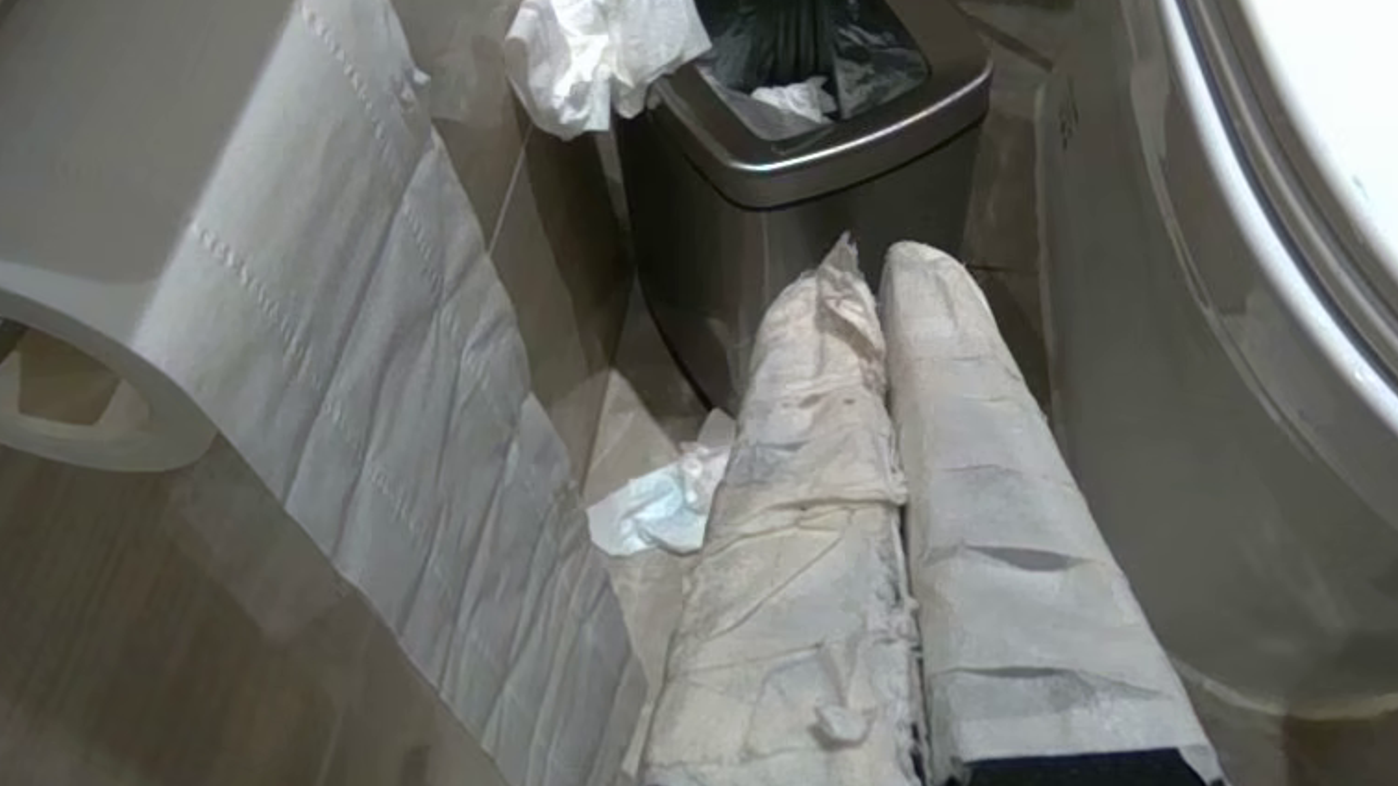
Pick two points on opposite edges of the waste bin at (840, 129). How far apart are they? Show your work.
True size ≈ 23.2 cm
Edge pixels: (619, 166), (986, 106)
Size in the image = √((986 − 619)² + (166 − 106)²) = 372 px
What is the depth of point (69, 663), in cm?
33.2
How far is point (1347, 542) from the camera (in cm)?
48.4
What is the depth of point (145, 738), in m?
0.372
